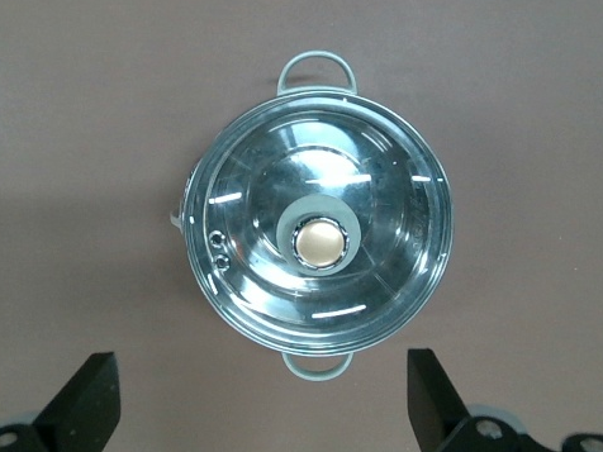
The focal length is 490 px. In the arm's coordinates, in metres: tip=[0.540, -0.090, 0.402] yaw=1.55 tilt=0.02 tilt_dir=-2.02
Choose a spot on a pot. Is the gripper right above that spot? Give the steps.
Pot: at (313, 217)
Where the gripper would land: (286, 222)
Error right in the picture ≈ 0.023 m
Error up in the picture ≈ 0.005 m
Picture right, in the arm's axes = (cos(yaw), sin(yaw)) = (cos(1.55), sin(1.55)) = (0.021, 1.000)
Picture up, in the arm's axes = (-sin(yaw), cos(yaw)) = (-1.000, 0.021)
Move = error right × picture right + error up × picture up = 0.023 × (0.021, 1.000) + 0.005 × (-1.000, 0.021) = (-0.005, 0.023) m
Goal = tip + move = (0.540, -0.090) + (-0.005, 0.023) = (0.535, -0.067) m
Distance to move = √((-0.005)² + 0.023²) = 0.024 m
Lined up (within 0.02 m)? 0.024 ≥ 0.02, so no
